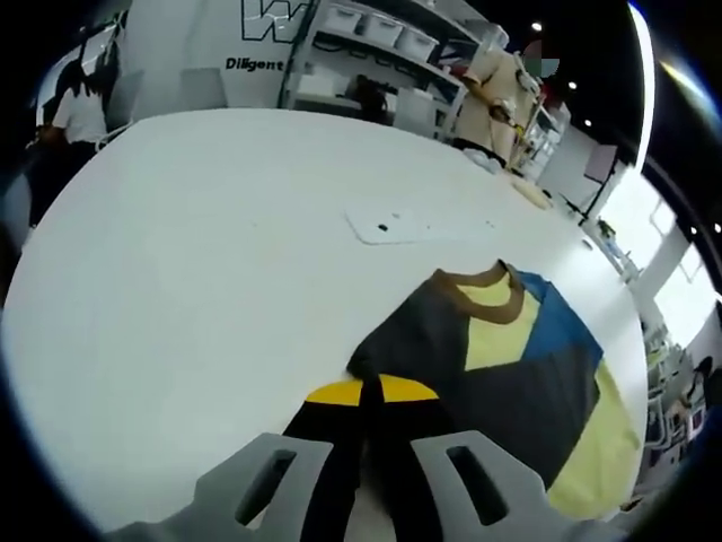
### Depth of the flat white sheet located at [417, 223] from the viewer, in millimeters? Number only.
271

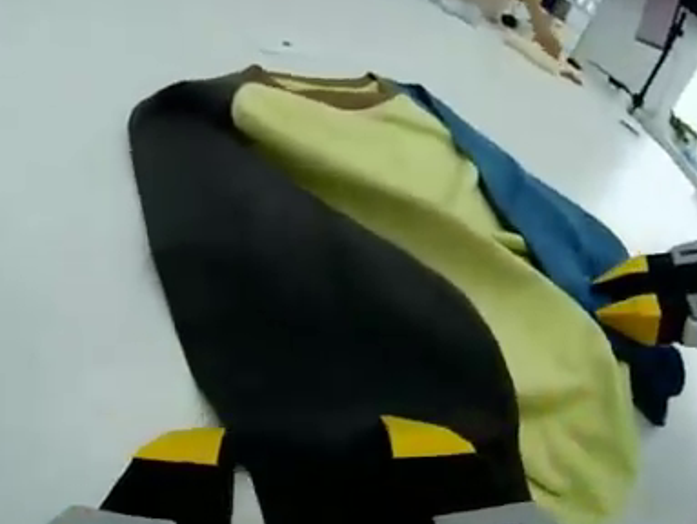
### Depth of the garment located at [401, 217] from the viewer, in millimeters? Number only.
192

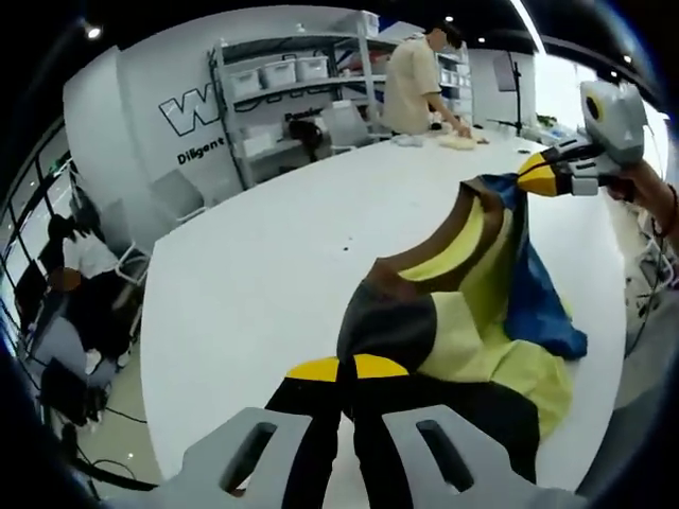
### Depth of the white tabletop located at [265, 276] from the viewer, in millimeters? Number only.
400

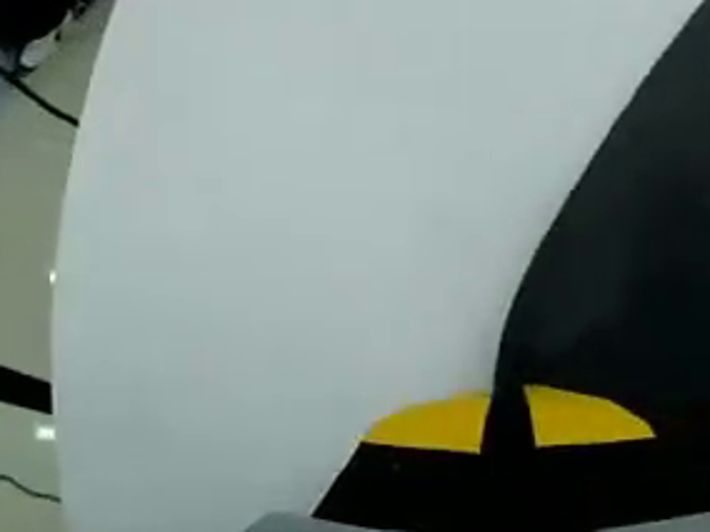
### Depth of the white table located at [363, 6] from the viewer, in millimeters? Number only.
212

